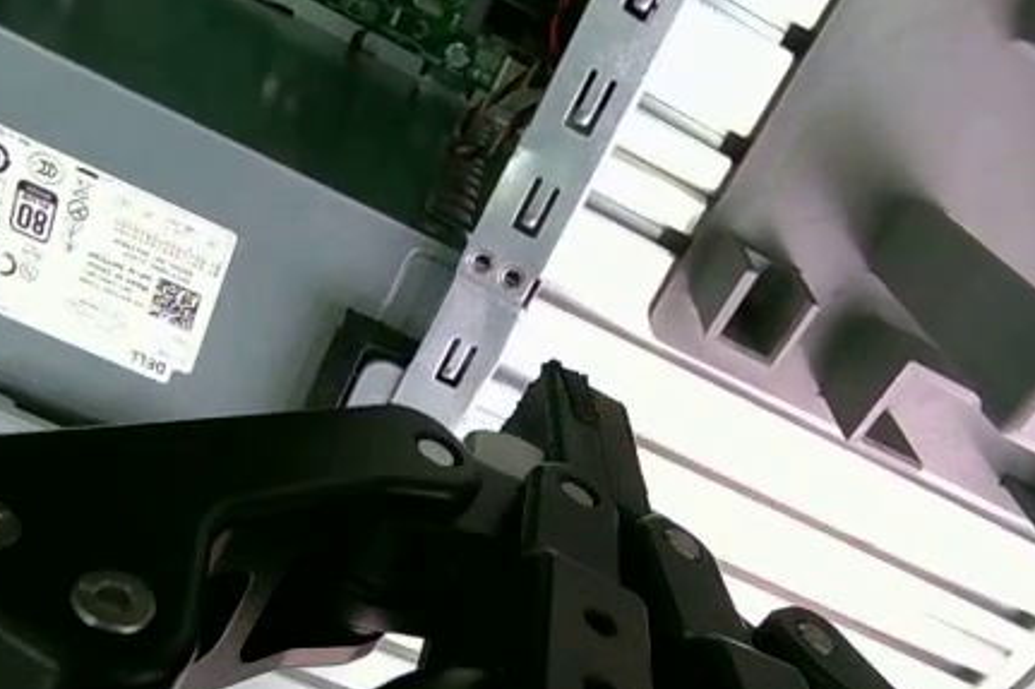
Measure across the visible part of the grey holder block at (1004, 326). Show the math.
True size ≈ 2.9 cm
Edges: (963, 378), (1034, 290)
Size in the image = √((1034 − 963)² + (378 − 290)²) = 113 px
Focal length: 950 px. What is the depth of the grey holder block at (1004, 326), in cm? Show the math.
Distance = focal length × true size / size in the image = 950 × 2.9 / 113 = 24.4 cm
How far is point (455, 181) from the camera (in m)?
0.243
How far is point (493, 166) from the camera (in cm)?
25.8
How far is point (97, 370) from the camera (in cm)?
22.4
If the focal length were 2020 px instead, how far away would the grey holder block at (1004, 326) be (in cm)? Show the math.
Distance = focal length × true size / size in the image = 2020 × 2.9 / 113 = 51.8 cm
